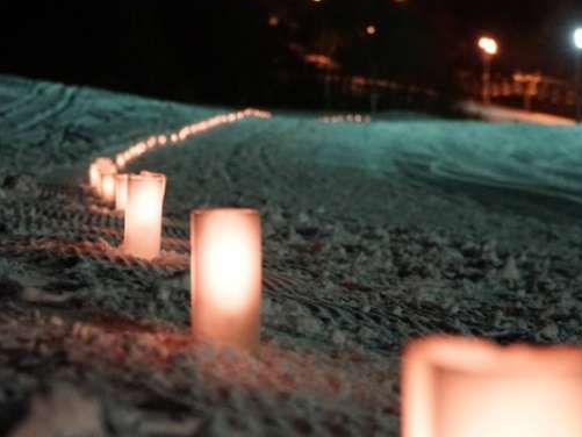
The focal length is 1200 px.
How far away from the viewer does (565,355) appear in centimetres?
329

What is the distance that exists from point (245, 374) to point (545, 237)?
9.68 metres

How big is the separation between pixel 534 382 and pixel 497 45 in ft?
181

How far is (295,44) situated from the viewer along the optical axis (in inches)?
2284

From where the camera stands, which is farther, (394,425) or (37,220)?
(37,220)

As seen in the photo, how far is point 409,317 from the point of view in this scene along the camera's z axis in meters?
7.36

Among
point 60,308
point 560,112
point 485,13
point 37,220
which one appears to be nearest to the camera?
point 60,308

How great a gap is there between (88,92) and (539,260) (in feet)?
73.7

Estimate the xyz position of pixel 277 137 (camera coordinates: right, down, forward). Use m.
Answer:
(-0.29, -1.70, 25.42)

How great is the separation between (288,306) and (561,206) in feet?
36.2

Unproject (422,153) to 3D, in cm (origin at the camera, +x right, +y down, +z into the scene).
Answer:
(256, -126, 2349)

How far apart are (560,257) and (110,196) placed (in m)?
4.58

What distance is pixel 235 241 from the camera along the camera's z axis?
534cm

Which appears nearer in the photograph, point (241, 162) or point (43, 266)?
point (43, 266)

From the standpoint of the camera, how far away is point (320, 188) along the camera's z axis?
57.2ft

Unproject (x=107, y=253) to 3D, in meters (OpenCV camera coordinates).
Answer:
(-1.20, 0.23, 7.84)

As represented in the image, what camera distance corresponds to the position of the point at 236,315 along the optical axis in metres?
5.30

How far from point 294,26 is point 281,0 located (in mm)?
2310

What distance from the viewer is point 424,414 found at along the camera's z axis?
336 cm

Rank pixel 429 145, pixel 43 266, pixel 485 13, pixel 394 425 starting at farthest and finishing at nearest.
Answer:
pixel 485 13 → pixel 429 145 → pixel 43 266 → pixel 394 425

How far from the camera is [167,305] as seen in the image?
20.2ft

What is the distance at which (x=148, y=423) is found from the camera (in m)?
3.63
